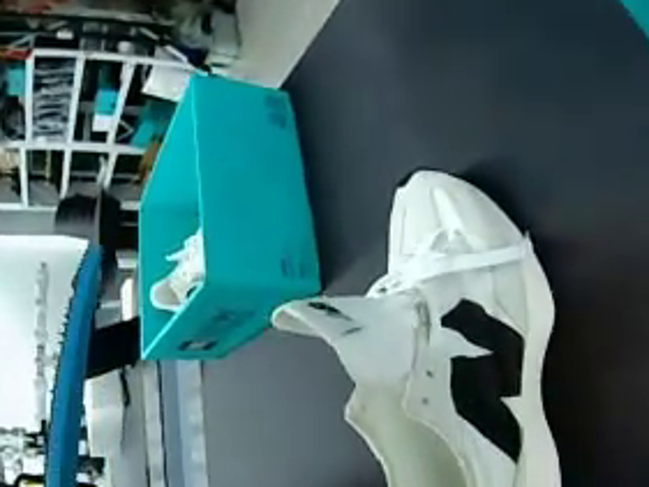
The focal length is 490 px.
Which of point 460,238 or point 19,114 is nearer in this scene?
point 460,238

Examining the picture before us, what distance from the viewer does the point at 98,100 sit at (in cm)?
348.6

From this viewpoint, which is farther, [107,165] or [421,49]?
[107,165]

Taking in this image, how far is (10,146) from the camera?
11.314 ft

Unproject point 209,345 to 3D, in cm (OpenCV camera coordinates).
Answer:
(-17.6, 15.5, 71.7)

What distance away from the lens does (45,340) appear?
3.663 metres

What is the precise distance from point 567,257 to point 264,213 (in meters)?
0.349

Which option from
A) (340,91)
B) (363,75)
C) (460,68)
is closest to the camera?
(460,68)

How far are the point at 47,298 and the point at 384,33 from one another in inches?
166.53

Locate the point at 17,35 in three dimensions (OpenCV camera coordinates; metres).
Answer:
(-1.897, -1.538, 2.584)

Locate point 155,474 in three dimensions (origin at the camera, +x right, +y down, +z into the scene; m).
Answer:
(-0.489, 0.674, 1.248)

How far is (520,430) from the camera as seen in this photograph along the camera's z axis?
0.266 meters

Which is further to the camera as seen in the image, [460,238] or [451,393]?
[460,238]

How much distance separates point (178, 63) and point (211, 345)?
3013mm

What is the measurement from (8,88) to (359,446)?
3636 mm

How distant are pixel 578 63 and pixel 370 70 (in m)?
0.254

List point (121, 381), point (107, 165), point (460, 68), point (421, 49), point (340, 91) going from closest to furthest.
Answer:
point (460, 68) → point (421, 49) → point (340, 91) → point (121, 381) → point (107, 165)

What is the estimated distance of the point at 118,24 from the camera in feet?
9.466

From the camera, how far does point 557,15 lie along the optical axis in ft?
0.991

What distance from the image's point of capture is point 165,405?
125.0 cm

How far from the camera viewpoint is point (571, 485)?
255 mm

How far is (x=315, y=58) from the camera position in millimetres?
616

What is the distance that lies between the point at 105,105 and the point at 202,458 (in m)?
3.447
